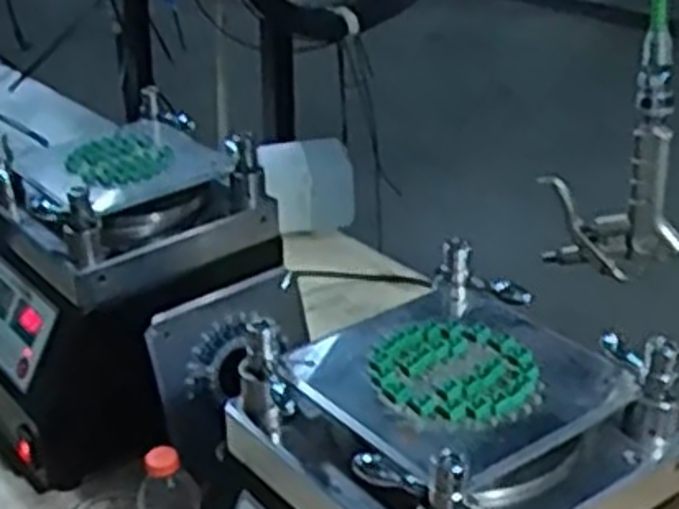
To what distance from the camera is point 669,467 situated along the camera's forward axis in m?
0.67

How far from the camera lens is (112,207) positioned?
3.237ft

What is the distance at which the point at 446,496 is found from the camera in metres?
0.56

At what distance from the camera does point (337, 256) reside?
1.49 metres

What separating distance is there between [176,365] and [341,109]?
115.2cm

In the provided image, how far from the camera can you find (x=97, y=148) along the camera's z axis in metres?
1.02

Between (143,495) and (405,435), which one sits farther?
(143,495)

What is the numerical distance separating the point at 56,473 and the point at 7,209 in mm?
270

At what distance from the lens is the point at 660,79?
0.72 m

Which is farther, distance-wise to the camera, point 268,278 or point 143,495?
point 268,278

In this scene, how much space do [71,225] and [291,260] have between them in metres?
0.59

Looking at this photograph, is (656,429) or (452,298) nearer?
(656,429)

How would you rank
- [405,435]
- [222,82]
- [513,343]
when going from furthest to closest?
[222,82], [513,343], [405,435]

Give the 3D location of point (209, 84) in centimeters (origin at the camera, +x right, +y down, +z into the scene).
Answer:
(-22.7, -29.6, 182.2)

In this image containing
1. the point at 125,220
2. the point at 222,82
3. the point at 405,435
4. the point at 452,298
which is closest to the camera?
the point at 405,435

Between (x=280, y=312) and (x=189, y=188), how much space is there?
15.4 centimetres

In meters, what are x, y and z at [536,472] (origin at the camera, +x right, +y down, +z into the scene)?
(0.118, 0.132, 0.645)

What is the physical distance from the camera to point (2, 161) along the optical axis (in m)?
1.01

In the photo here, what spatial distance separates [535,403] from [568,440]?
0.094 feet

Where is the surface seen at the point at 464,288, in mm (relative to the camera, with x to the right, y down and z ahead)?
(91, 25, 788)

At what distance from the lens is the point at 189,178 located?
41.24 inches

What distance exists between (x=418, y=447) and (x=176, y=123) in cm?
60.6

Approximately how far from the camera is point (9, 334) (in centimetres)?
101.8
